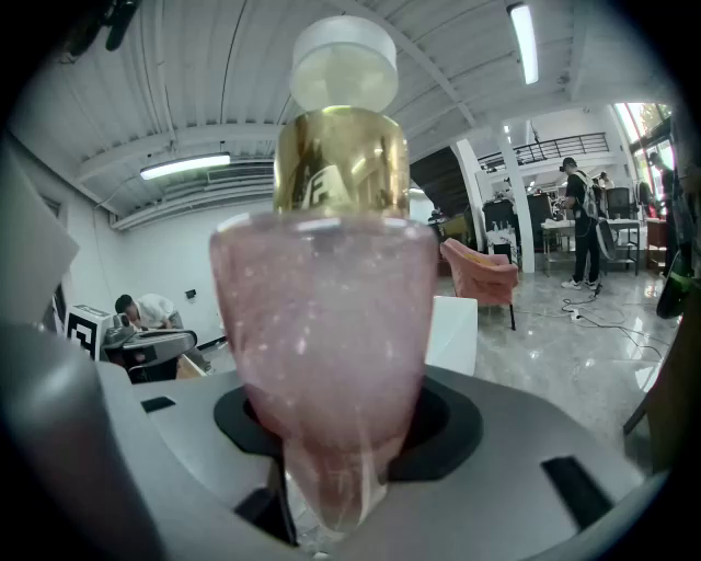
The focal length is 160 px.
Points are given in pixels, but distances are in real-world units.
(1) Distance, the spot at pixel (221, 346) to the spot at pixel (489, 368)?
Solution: 374 centimeters
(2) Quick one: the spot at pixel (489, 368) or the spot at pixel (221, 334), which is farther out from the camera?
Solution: the spot at pixel (221, 334)
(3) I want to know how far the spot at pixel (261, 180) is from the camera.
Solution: 255 centimeters
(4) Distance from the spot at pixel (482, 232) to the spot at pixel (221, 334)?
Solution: 550 centimeters
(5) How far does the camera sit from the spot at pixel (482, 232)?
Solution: 278 centimeters
